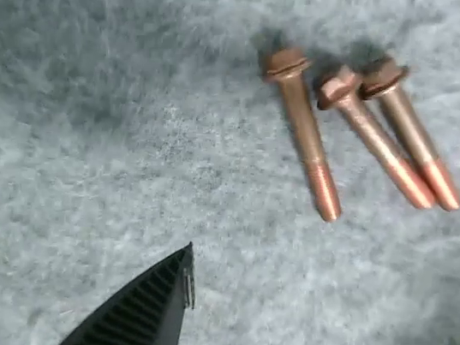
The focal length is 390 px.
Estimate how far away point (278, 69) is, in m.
0.151
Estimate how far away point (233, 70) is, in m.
0.161
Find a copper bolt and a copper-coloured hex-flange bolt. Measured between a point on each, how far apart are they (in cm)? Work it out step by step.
Copper bolt: pixel (382, 80), depth ≈ 15.1 cm
Copper-coloured hex-flange bolt: pixel (287, 64), depth ≈ 14.9 cm
Gap across the image ≈ 3.8 cm
Depth gap = 15.1 - 14.9 = 0.2 cm
Distance = sqrt(gap across the image^2 + depth gap^2) = sqrt(3.8^2 + 0.2^2) = 3.8 cm
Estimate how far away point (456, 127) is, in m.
0.171
